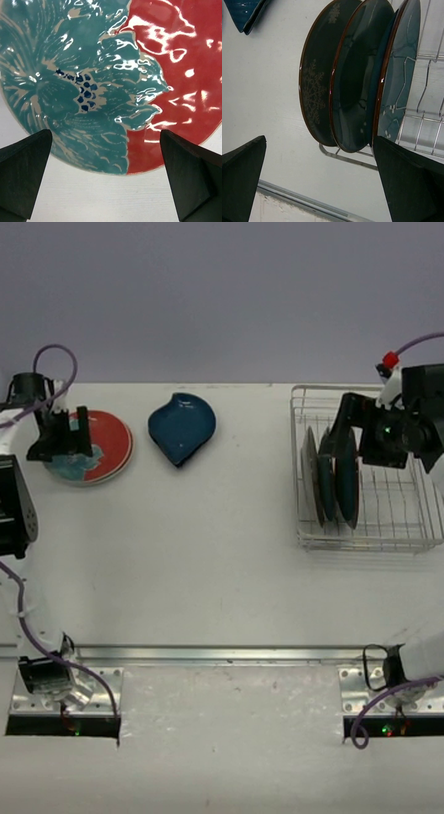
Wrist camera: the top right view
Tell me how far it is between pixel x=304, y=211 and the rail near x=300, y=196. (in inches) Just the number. 1.5
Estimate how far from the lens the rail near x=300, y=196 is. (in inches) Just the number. 18.9
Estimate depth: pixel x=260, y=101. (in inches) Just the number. 18.9
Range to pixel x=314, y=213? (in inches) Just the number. 18.3
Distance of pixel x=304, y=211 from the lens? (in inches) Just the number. 18.7
